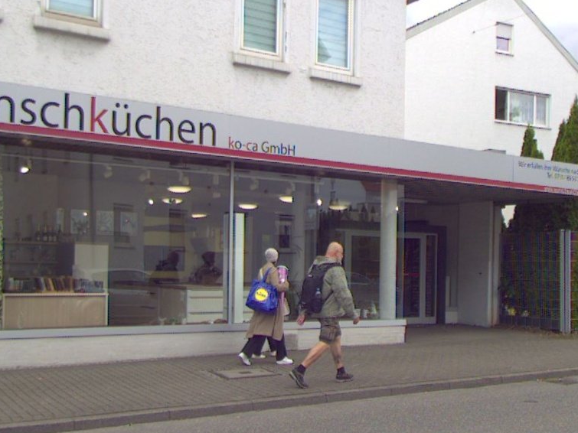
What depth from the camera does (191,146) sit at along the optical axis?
10845 mm

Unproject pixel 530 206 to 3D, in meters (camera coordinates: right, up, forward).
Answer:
(5.47, 0.19, 17.09)

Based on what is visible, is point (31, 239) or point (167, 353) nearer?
point (167, 353)

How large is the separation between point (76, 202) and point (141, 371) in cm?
678

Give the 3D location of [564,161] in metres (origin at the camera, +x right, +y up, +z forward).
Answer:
(5.59, 1.07, 15.41)

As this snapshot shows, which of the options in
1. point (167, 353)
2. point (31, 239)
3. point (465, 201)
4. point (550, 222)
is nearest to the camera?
point (167, 353)

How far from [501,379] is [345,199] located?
10.7 m

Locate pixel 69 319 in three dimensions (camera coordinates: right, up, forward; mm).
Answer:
(-3196, -1438, 10876)

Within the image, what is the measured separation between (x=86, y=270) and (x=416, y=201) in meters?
9.78

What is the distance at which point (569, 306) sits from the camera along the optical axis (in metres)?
16.2

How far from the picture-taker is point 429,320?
17.1 m

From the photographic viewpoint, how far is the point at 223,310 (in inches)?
453

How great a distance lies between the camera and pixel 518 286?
56.0 ft

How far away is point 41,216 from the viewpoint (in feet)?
45.4

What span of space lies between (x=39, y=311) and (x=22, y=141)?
2.50m

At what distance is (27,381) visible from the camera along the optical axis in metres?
8.73

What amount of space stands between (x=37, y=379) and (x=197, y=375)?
6.36ft

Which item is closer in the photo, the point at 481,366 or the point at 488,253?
the point at 481,366

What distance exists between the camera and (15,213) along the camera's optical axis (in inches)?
535

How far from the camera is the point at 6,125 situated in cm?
946

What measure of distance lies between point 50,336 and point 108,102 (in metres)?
3.14

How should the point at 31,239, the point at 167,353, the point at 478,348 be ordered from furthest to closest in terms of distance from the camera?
the point at 31,239
the point at 478,348
the point at 167,353

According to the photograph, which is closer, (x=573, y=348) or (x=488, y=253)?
(x=573, y=348)
